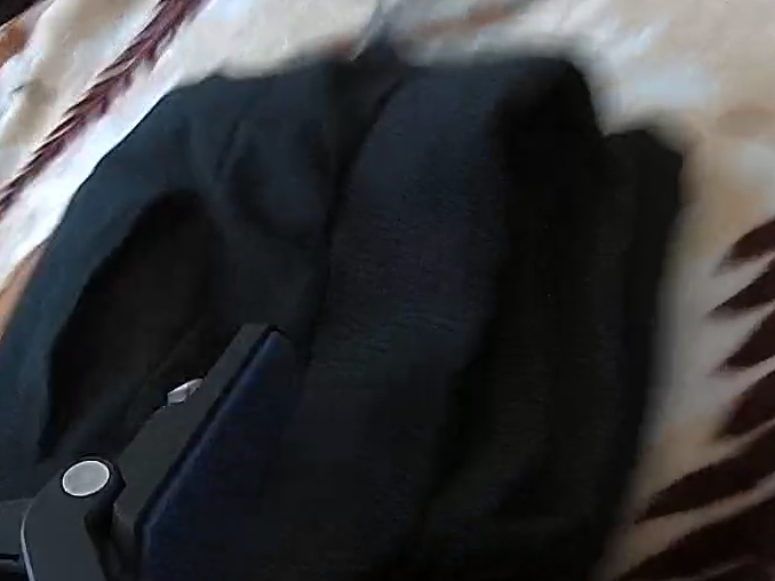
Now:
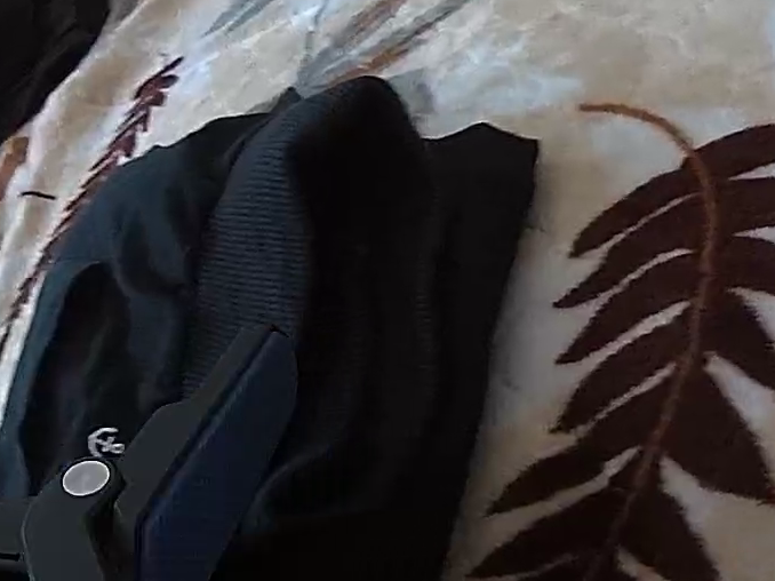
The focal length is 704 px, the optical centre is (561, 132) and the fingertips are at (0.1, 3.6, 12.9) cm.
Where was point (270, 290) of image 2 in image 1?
[446, 262]
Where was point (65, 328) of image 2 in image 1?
[125, 256]
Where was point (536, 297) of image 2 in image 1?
[688, 305]
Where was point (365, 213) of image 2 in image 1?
[548, 190]
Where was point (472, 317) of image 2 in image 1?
[640, 317]
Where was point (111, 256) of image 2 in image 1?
[208, 187]
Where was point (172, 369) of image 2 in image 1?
[297, 334]
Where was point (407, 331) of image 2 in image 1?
[586, 324]
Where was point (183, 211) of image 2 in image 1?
[322, 155]
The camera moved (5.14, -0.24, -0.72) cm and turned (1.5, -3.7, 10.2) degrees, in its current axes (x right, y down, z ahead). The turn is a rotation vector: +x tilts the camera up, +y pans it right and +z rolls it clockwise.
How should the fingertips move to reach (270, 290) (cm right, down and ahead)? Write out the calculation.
Same point in image 1: (446, 262)
Lens distortion: too large to triangulate
Depth ≈ 13.5 cm
Right of the camera ≈ -6.1 cm
Down from the camera ≈ 3.3 cm
From the fingertips = (right, down, depth) − fingertips = (-6.1, 3.3, 13.5) − (0.1, 3.6, 12.9) = (-6.2, -0.3, 0.6) cm
Would closing now pinch that exact spot? no
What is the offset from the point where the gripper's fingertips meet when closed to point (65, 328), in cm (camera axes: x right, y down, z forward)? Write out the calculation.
Same point in image 1: (125, 256)
Lens distortion: too large to triangulate
Depth ≈ 15.7 cm
Right of the camera ≈ -14.0 cm
Down from the camera ≈ 5.5 cm
From the fingertips = (right, down, depth) − fingertips = (-14.0, 5.5, 15.7) − (0.1, 3.6, 12.9) = (-14.1, 1.9, 2.8) cm
Would closing now pinch that exact spot? no
